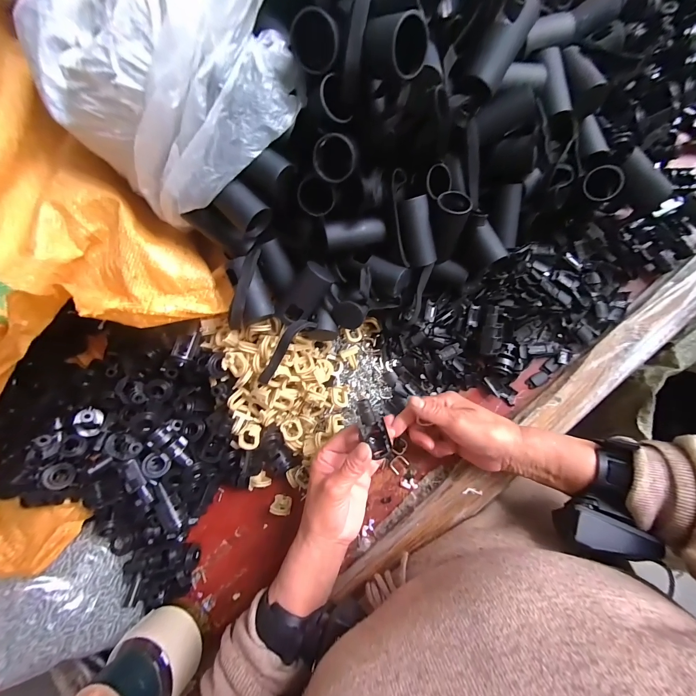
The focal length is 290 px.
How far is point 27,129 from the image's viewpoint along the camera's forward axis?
0.935 ft

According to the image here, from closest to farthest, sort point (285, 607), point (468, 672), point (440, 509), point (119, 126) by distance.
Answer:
point (468, 672) → point (119, 126) → point (285, 607) → point (440, 509)

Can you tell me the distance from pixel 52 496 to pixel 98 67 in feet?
1.38

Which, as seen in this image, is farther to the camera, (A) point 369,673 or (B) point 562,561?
(B) point 562,561

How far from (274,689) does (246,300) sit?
32.1 centimetres

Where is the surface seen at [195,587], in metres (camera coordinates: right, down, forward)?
(-0.183, 0.288, 0.353)

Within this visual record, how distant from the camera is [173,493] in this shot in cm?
32.9

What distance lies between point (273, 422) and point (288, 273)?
0.17 m

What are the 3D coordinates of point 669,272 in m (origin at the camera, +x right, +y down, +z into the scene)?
(0.348, -0.082, 0.319)

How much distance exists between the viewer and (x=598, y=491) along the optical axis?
0.818 ft

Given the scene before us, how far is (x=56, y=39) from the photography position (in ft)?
0.70

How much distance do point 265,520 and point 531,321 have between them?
38.3 cm

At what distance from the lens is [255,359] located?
0.985 feet

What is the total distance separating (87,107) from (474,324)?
0.38 m

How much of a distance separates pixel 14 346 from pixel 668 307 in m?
0.62

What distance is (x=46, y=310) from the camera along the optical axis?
0.25 meters

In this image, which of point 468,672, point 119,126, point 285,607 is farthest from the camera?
point 285,607

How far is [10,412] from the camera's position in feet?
1.21

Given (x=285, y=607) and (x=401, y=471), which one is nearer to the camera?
(x=285, y=607)

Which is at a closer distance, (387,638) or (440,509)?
(387,638)

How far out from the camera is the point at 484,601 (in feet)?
0.59

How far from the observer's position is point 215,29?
0.19m

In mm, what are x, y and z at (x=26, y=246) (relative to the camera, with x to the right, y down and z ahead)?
(-280, -89, 256)
